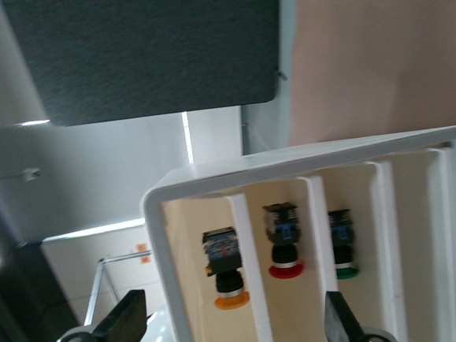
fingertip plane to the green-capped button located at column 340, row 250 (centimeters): 18.6
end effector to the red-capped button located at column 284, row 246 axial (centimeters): 16.4
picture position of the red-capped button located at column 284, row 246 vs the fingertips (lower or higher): higher
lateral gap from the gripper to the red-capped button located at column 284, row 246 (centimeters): 4.2 to the right
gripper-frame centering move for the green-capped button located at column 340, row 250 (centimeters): 10.9 to the right, 2.2 down
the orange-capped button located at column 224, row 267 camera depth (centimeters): 30.1
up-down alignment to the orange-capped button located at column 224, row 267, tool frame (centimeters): 2.4 down
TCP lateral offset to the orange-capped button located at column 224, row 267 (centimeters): 1.9 to the left
